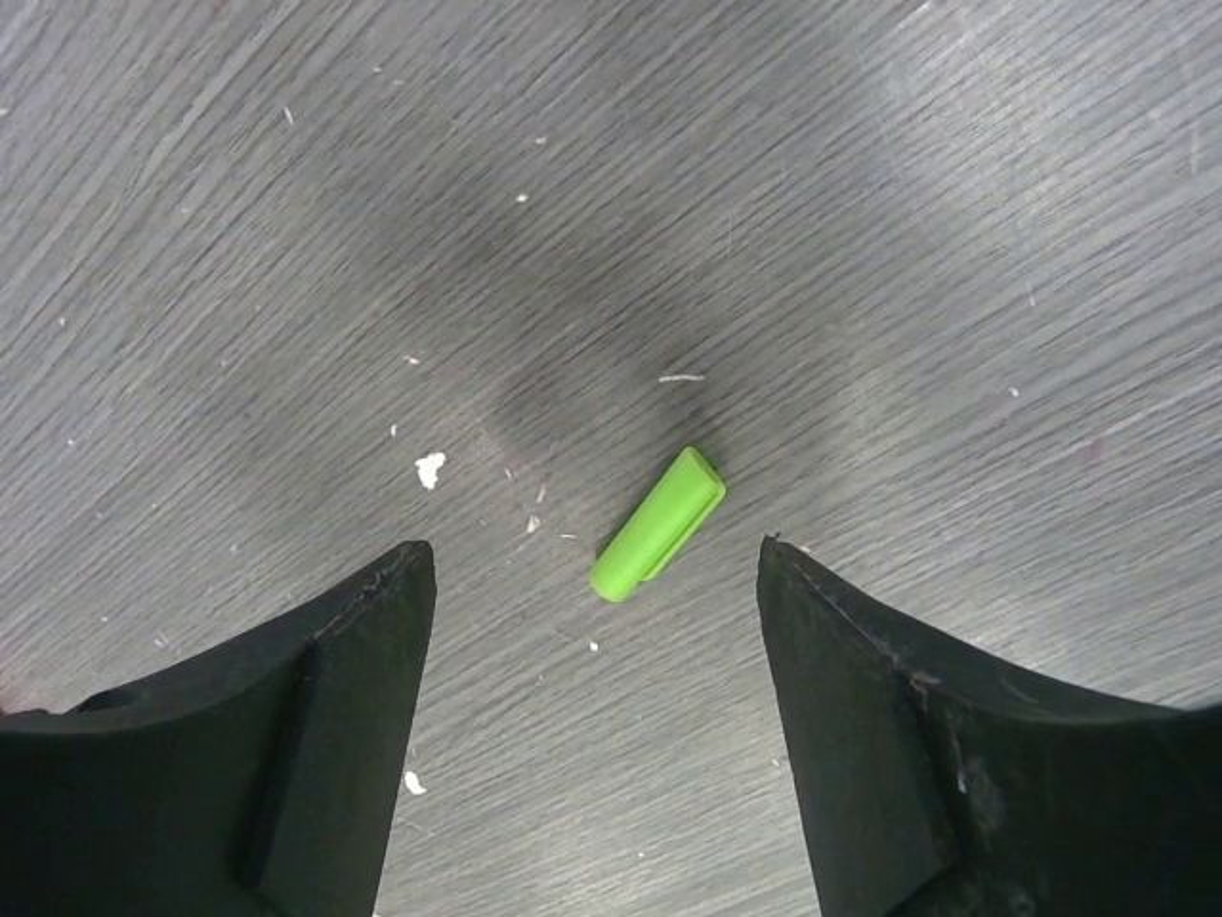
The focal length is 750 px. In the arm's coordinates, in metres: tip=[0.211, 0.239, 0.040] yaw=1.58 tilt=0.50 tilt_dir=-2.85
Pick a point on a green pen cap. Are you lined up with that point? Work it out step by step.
Green pen cap: at (690, 491)
Where the gripper would land: (612, 490)
Error right in the image ≈ 0.018 m
Error up in the image ≈ 0.005 m
Image right, in the arm's axes = (cos(yaw), sin(yaw)) = (cos(1.58), sin(1.58)) = (-0.009, 1.000)
Image up, in the arm's axes = (-sin(yaw), cos(yaw)) = (-1.000, -0.009)
Move = error right × image right + error up × image up = 0.018 × (-0.009, 1.000) + 0.005 × (-1.000, -0.009) = (-0.005, 0.018) m
Goal = tip + move = (0.211, 0.239) + (-0.005, 0.018) = (0.206, 0.257) m
Distance to move = √((-0.005)² + 0.018²) = 0.019 m
Lined up (within 0.02 m)? 0.019 < 0.02, so yes
